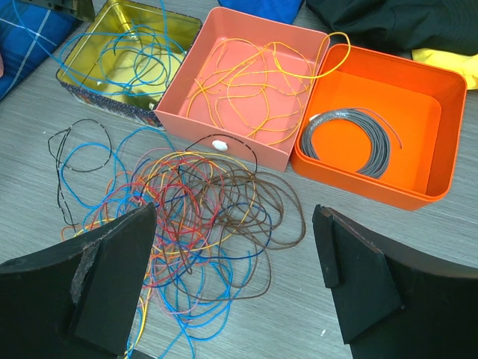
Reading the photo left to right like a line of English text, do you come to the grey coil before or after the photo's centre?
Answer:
after
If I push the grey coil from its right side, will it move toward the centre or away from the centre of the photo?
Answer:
toward the centre
